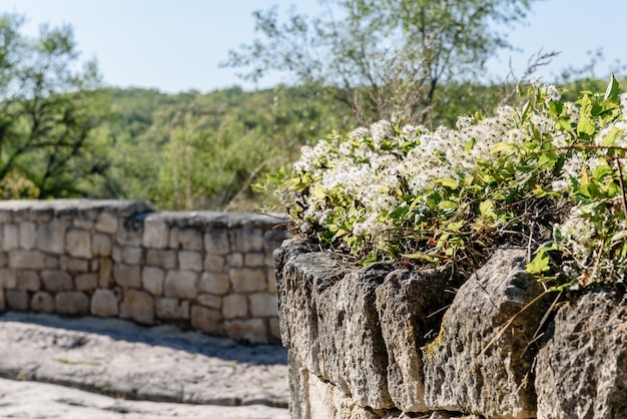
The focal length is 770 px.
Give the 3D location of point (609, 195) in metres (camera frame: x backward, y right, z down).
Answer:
(-1.47, 0.57, -0.03)

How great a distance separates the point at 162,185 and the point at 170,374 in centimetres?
891

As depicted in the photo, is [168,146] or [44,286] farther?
[168,146]

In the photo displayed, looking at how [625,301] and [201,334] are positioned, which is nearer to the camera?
[625,301]

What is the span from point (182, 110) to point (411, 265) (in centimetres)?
2204

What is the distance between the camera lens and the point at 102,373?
5906 millimetres

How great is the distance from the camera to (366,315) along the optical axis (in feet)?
6.11

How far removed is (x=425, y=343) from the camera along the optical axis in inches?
67.5

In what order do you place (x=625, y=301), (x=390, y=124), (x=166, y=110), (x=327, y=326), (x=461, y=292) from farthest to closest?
1. (x=166, y=110)
2. (x=390, y=124)
3. (x=327, y=326)
4. (x=461, y=292)
5. (x=625, y=301)

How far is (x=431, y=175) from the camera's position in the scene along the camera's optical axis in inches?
79.6

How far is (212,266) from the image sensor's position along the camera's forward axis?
22.5ft

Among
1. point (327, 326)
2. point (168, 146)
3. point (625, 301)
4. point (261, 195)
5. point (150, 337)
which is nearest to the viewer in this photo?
point (625, 301)

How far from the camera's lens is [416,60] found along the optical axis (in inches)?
262

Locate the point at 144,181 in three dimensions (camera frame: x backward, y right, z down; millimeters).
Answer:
(-18844, -4154, -678)

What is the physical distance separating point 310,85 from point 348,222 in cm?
789

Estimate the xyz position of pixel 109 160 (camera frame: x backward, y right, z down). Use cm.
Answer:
(-2014, -536, -128)

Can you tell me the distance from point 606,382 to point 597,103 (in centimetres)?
84

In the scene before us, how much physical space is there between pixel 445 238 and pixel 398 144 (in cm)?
109

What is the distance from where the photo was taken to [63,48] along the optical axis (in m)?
18.4

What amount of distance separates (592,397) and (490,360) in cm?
24

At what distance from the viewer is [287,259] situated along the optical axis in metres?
2.57

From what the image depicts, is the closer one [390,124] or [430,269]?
[430,269]

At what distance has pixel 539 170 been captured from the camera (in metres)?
1.83
